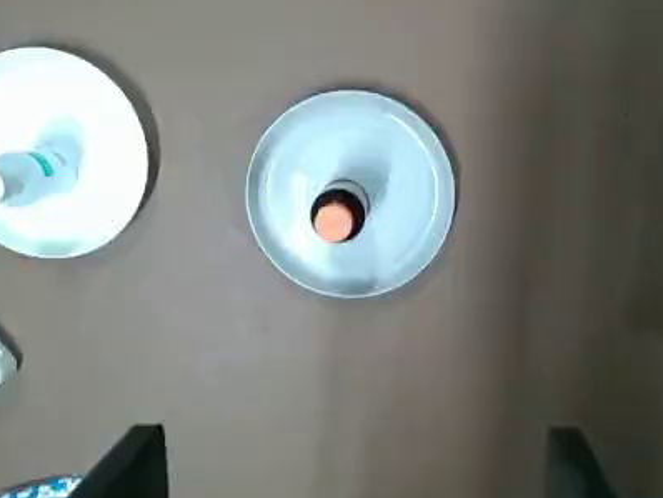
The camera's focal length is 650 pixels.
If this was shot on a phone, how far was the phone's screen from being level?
14°

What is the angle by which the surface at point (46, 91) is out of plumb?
85°

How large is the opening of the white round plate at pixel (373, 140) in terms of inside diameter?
0.171 m

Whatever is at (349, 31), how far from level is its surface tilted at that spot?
0°

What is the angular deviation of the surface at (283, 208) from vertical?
83°

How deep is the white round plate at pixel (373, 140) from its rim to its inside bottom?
0.012 m

